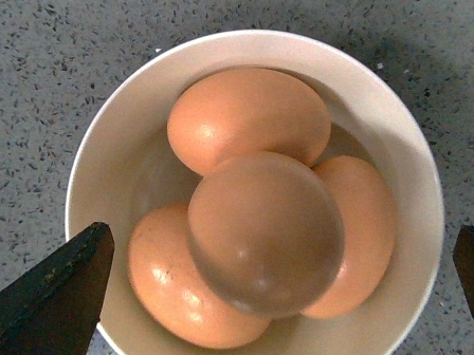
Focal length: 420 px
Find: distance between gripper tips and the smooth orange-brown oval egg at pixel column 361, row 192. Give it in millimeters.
48
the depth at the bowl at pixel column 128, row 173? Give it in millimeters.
153
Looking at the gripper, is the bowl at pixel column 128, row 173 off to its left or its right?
left
